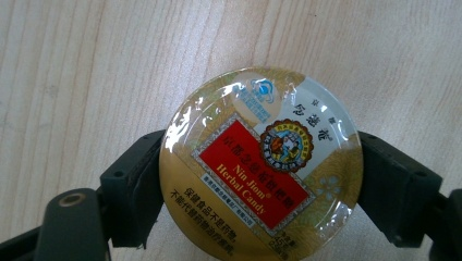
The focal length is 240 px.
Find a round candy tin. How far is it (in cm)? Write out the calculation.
Position in the image: (262, 154)
Edges: (160, 163), (362, 163)
Apparent size = 362 - 160 = 202 px
Actual size ≈ 6.0 cm
Distance = focal length * actual size / apparent size = 240 * 6.0 / 202 = 7.1 cm
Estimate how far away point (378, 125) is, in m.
0.101
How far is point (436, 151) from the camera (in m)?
0.102
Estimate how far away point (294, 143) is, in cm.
6.9
